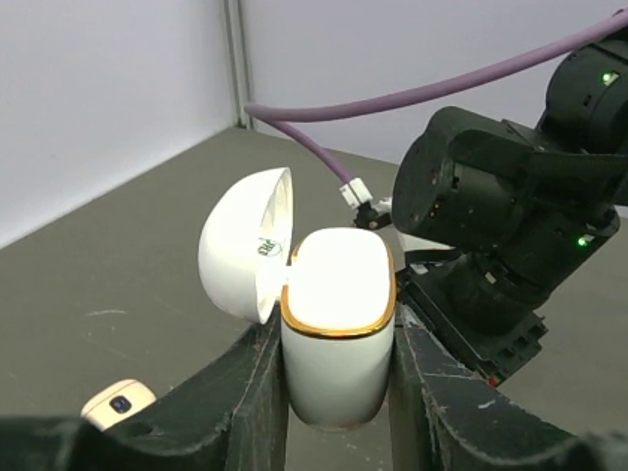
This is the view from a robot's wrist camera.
The estimated depth of pixel (226, 2) from the camera is 93.3 centimeters.
The distance between the lens and pixel (431, 371) is 9.9 centimeters.
The estimated depth of pixel (340, 151) from the camera is 88.8 centimeters.
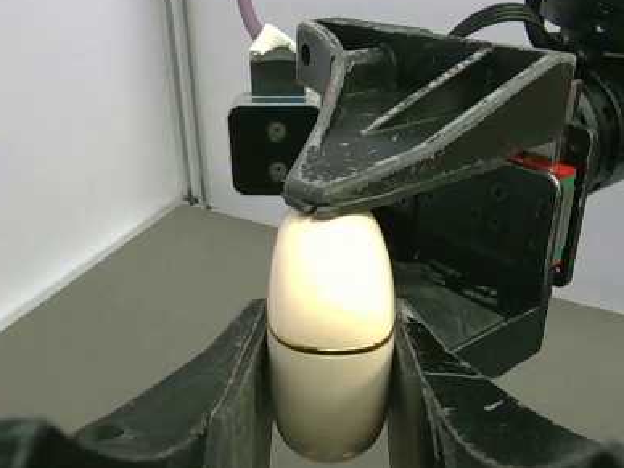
The estimated depth of pixel (462, 184) from the camera is 19.0 centimeters.
The distance between the lens and pixel (229, 430) is 7.9 centimeters.
The estimated depth of pixel (378, 195) from the camera is 12.8 centimeters.
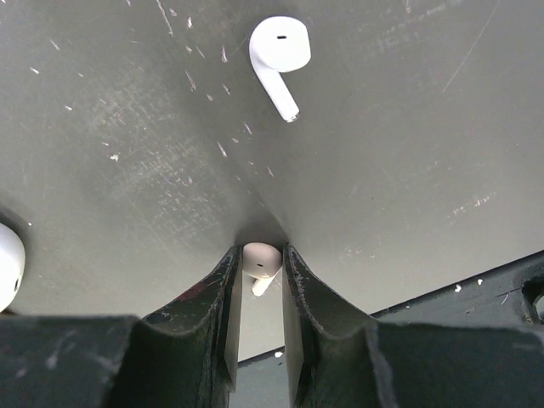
The estimated depth of pixel (269, 325) from the camera is 17.9 centimeters.
The distance between the lens and pixel (277, 193) is 13.3 centimeters.
The estimated depth of pixel (259, 144) from the camera is 12.2 centimeters.
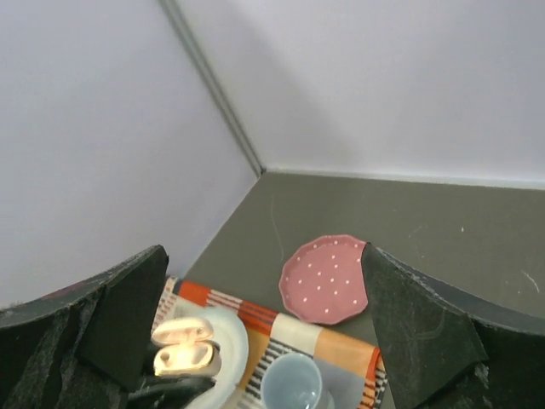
The estimated depth of pixel (410, 391) from the camera is 10.0 centimeters.
The distance between the lens and pixel (430, 146) is 69.7 centimeters.
The estimated depth of pixel (243, 173) from the camera is 102.3 centimeters.
